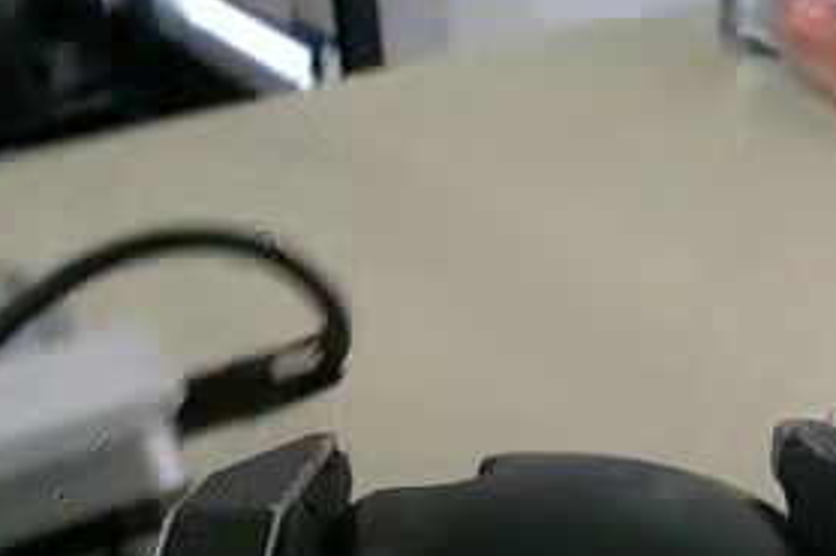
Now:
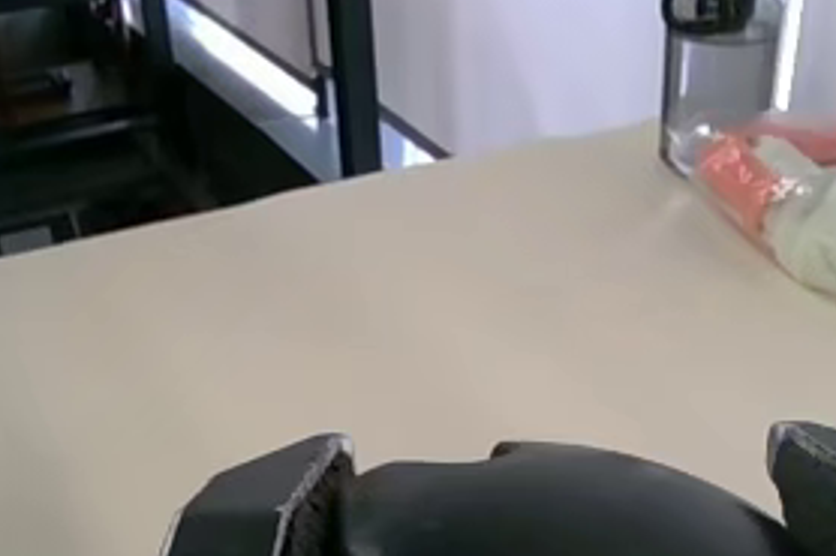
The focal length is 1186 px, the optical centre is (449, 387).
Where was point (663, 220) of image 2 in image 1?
[732, 95]
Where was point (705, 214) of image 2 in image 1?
[781, 85]
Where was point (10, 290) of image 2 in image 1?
[1, 200]
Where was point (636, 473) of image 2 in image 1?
on the gripper
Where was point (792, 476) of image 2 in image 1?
on the gripper
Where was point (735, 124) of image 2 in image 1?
out of view
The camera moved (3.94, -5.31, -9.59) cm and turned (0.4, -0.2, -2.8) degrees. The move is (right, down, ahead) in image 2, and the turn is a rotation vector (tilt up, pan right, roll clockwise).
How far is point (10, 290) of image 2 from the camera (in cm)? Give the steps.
Match in image 1: (1, 200)
Lens distortion: small
Without the rotation = (1, 200) rotated by (-0.4, 0.2, 2.8) degrees = (16, 187)
Shift in y = 187 - 290 = -103 px
Pixels from centre = 187 - 387 = -200 px
Depth = (focal length * move down - pixels from centre * move ahead) / shift = (1186 * (-5.31) - (-200) * (-9.59)) / (-103) = (-6297.66 - 1918) / (-103) = -8215.66 / (-103) = 79.8 cm
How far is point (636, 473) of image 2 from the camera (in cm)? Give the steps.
Match in image 1: it moves with the camera, so can't triangulate
Depth by eye: about 8.9 cm
